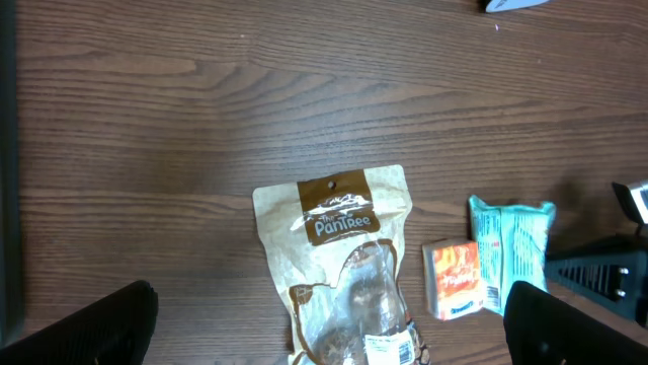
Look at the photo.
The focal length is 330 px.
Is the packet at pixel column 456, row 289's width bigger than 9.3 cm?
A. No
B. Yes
A.
